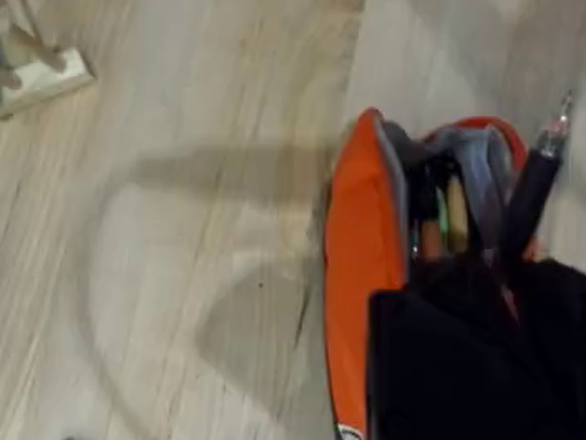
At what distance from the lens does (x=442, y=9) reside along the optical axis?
35.4 centimetres

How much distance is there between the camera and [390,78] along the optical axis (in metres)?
0.352

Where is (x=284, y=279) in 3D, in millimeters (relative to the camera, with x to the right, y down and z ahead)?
(-4, 34, 346)

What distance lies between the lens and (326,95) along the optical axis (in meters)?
0.353

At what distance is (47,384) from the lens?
348mm

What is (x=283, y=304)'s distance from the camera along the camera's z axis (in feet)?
1.133

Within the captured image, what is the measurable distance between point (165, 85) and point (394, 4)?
142mm

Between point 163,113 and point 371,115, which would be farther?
point 163,113

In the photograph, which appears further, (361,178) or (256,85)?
(256,85)

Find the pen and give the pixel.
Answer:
(533, 191)

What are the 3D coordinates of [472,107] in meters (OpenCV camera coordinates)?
(0.106, -0.067, 0.349)

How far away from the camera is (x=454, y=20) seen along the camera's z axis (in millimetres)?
353

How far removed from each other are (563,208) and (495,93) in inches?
3.11

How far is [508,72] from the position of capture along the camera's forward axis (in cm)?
35.0

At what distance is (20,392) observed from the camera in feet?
1.141

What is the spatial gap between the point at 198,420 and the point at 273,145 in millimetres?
160

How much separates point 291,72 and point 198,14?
6.3cm
